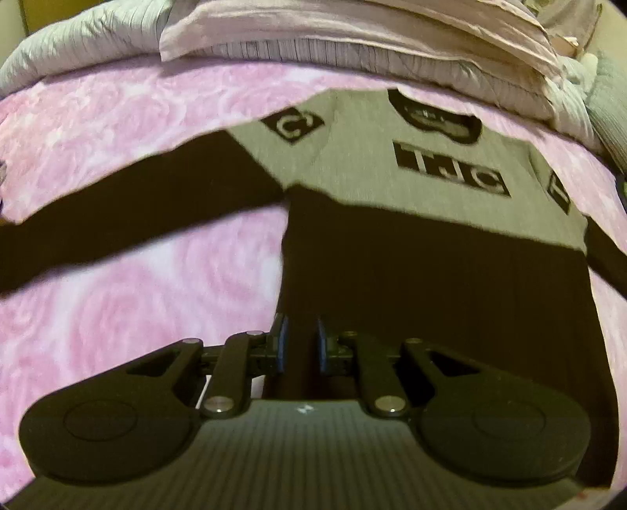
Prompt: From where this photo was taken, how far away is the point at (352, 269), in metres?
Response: 0.212 meters

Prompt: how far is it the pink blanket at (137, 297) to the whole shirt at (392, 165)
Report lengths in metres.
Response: 0.271 meters

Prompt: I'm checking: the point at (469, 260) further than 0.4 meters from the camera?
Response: nope

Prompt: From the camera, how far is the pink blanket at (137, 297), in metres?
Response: 0.190 meters

